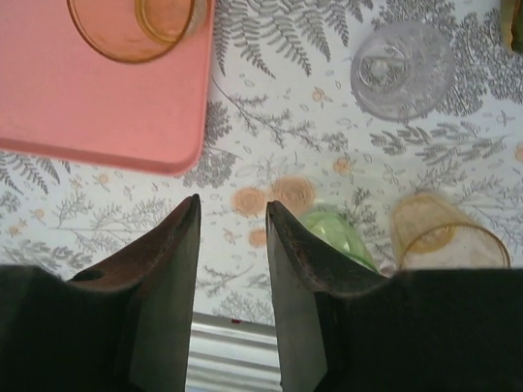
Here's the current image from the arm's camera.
Prompt: Trimming one side off the image so that the tray near [20, 84] stays in, which side goes, the left or right?
Response: right

Prompt: Which side should I shove the tray near [20, 84] from, right or left, so it slides out of the frame across the more distant side edge?
Response: left

